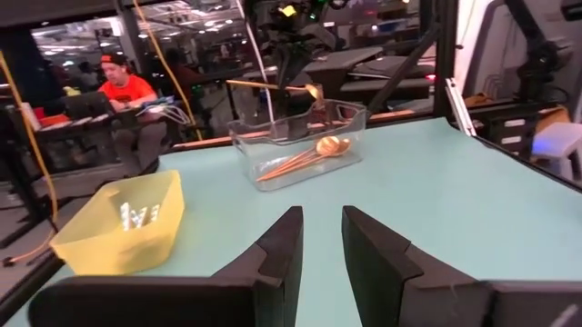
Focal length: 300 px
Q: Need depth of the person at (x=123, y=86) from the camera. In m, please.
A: around 2.597 m
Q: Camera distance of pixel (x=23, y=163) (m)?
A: around 2.628 m
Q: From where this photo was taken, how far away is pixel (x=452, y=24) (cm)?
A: around 64.7 cm
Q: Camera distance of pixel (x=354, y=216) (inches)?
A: around 3.7 in
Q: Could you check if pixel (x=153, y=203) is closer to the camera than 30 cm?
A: no
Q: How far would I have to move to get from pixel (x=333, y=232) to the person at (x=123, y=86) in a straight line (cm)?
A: around 281.9 cm
